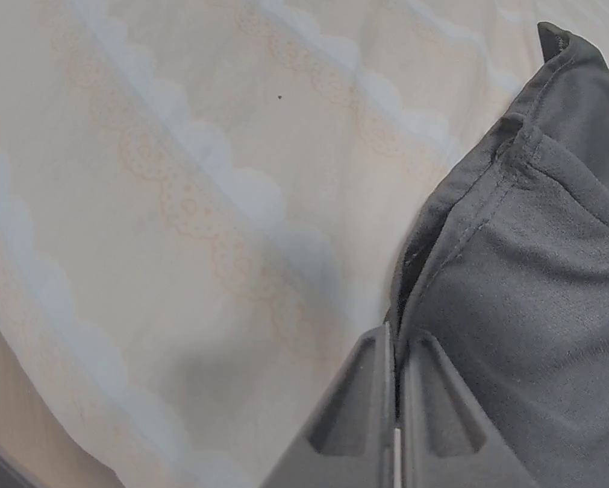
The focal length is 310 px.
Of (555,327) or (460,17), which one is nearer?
(555,327)

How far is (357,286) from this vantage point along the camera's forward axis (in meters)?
0.112

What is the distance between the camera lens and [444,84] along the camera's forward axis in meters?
0.134

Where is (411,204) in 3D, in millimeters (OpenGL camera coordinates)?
(42, 15, -119)

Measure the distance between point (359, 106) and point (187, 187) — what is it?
7.8 centimetres

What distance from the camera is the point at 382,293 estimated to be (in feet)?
0.367

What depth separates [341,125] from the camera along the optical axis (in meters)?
0.125

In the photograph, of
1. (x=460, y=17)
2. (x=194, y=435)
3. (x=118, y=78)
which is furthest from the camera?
(x=460, y=17)

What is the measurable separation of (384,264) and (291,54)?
10.3 centimetres

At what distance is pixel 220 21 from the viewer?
132mm

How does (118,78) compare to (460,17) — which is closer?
(118,78)

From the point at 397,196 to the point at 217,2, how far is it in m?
0.136

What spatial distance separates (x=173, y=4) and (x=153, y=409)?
0.176 meters

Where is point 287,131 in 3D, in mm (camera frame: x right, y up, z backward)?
(-8, 44, -122)

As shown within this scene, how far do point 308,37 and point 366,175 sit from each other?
0.079 metres

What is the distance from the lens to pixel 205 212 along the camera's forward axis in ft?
0.372

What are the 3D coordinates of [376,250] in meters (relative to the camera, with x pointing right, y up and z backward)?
(0.026, -0.003, -0.115)

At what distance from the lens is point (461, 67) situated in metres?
0.138

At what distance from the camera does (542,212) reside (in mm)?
110

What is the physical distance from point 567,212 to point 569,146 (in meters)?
0.040

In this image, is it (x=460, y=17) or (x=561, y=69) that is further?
(x=460, y=17)

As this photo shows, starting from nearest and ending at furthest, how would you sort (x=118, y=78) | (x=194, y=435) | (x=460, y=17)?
(x=194, y=435) → (x=118, y=78) → (x=460, y=17)

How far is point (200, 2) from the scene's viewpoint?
0.441 ft
